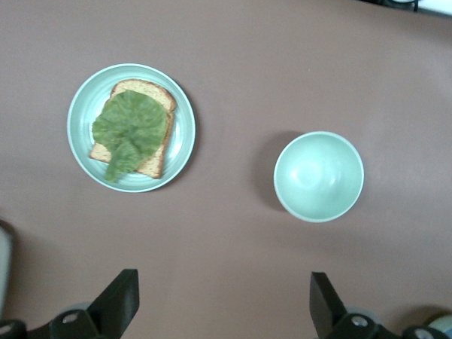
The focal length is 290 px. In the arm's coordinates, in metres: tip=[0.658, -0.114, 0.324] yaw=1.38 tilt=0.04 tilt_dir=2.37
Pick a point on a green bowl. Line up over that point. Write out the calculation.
Green bowl: at (318, 170)
Spot straight below the gripper: (232, 204)
Gap right in the image ≈ 0.140 m
Gap up in the image ≈ 0.054 m
Image right, in the arm's axes = (cos(yaw), sin(yaw)) = (cos(1.38), sin(1.38)) = (0.190, 0.982)
Image up, in the arm's axes = (-sin(yaw), cos(yaw)) = (-0.982, 0.190)
Move = gap right × image right + gap up × image up = 0.140 × (0.190, 0.982) + 0.054 × (-0.982, 0.190) = (-0.026, 0.148) m
Target = tip + move = (0.658, -0.114) + (-0.026, 0.148) = (0.632, 0.034) m
Distance to move = √((-0.026)² + 0.148²) = 0.150 m
Already lined up (within 0.02 m)? 0.150 ≥ 0.02, so no
